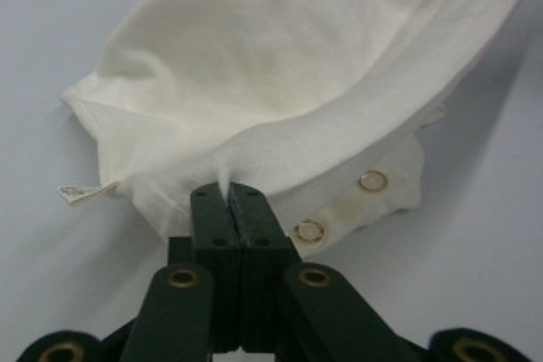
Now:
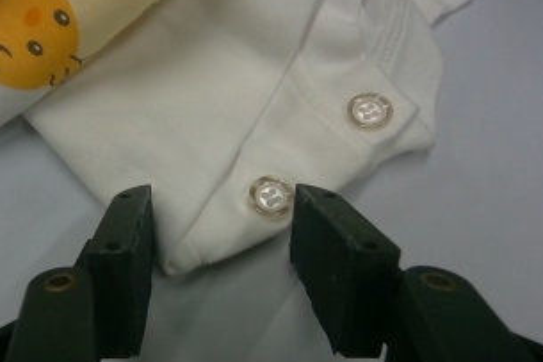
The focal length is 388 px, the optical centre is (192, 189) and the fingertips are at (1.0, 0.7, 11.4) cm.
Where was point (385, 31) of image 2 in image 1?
[396, 139]
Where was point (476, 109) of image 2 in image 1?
[450, 185]
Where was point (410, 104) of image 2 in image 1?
[401, 178]
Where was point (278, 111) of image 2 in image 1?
[311, 180]
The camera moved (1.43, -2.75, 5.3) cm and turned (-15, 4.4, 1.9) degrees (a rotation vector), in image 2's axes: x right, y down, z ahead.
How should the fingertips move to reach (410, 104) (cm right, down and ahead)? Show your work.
Match in image 1: (401, 178)
Lens distortion: small
Corrected for the turn = (401, 178) rotated by (15, -4.4, -1.9) degrees = (370, 69)
Disparity in x = 370 - 410 = -40 px
Pixels from centre = 370 - 192 = 178 px
Depth = (focal length × move right - pixels from centre × move ahead) / disparity = (388 × 1.43 - 178 × 5.3) / (-40) = (554.84 - 943.4) / (-40) = -388.56 / (-40) = 9.7 cm
Right of the camera = (x - centre x) × depth / focal length = (410 - 192) × 9.7 / 388 = 5.5 cm
Down from the camera = (y - centre y) × depth / focal length = (104 - 189) × 9.7 / 388 = -2.1 cm
From the fingertips = (right, down, depth) - fingertips = (5.5, -2.1, 9.7) - (1.0, 0.7, 11.4) = (4.5, -2.8, -1.7) cm
Would the fingertips close on that exact spot? no
